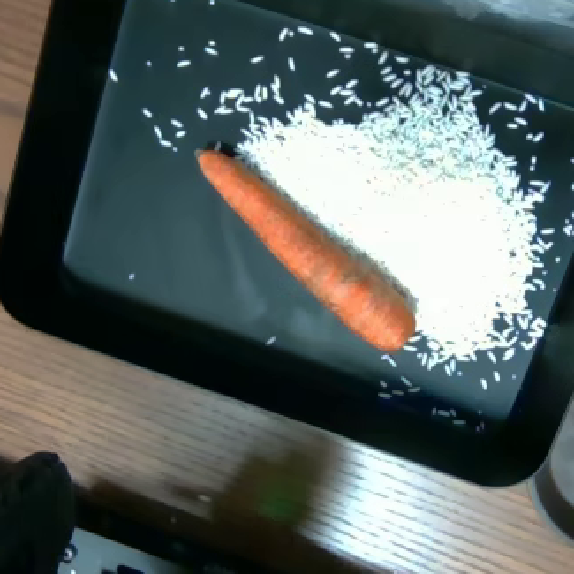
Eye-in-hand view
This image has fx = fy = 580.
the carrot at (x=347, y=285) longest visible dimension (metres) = 0.13
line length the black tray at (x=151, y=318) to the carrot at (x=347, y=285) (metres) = 0.11
